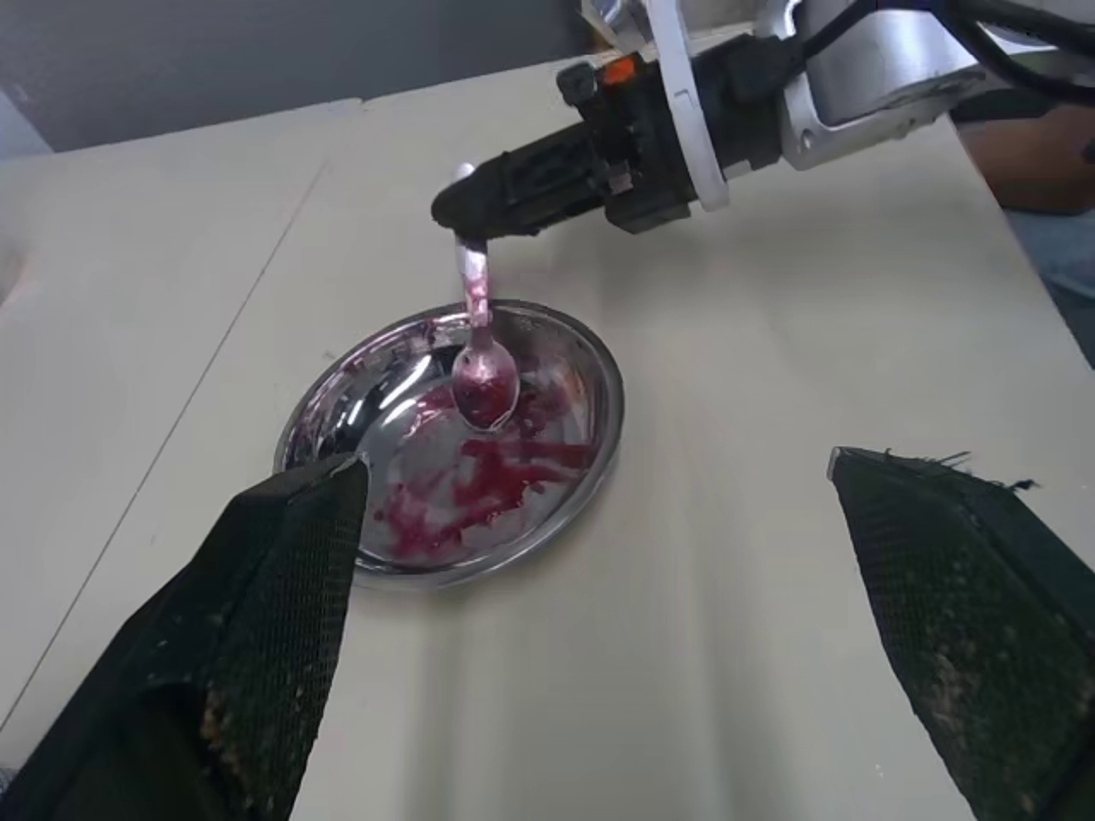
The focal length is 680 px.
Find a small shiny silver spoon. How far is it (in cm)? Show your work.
Location: (481, 349)
Endpoints: (485, 265), (485, 430)
Span in pixels = 430 - 265 = 165 px
True span ≈ 7.1 cm
Depth = focal length * true span / span in pixels = 680 * 7.1 / 165 = 29.3 cm
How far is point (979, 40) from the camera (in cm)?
18.9
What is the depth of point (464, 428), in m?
0.28
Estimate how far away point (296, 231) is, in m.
0.44
